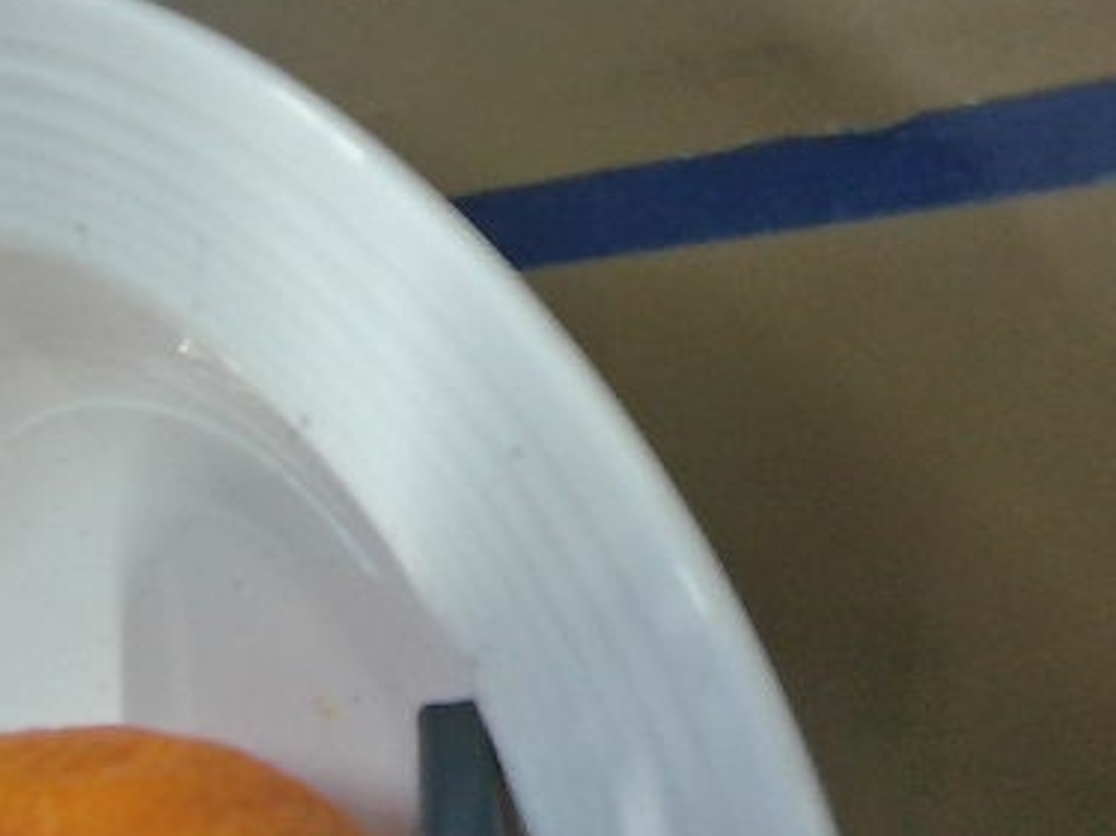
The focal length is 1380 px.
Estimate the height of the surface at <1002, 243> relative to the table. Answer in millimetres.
0
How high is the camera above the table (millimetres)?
145
